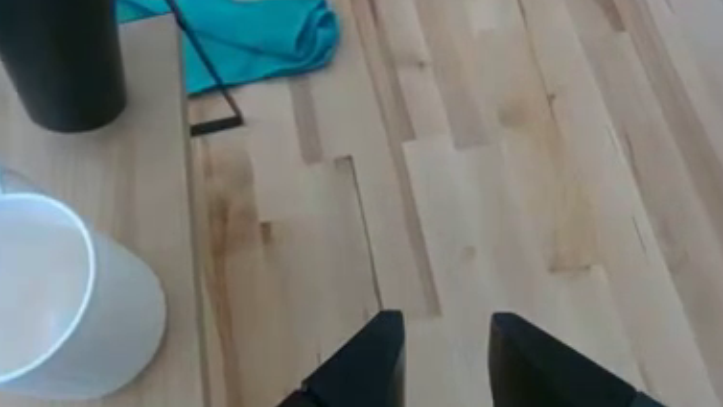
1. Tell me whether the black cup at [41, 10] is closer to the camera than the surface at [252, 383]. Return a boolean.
True
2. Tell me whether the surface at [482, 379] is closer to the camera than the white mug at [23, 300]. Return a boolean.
False
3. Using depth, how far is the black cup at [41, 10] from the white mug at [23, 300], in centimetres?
About 14.2 cm apart.
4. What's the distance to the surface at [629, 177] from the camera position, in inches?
It's about 19.8 in away.
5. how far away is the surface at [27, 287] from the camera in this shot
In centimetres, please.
Roughly 31.5 cm from the viewpoint.
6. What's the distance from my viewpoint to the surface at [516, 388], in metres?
Maybe 0.085 m.
